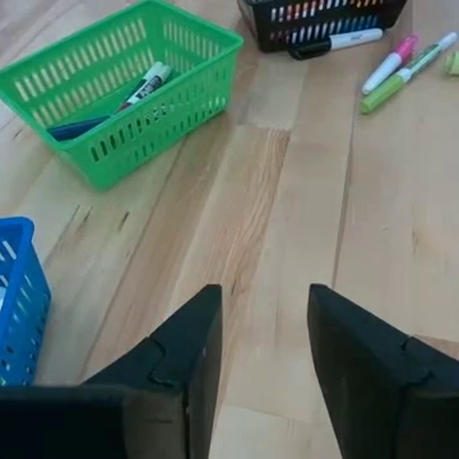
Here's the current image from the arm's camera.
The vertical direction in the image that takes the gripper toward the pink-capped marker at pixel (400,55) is up.
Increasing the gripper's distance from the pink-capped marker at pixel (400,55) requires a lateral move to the left.
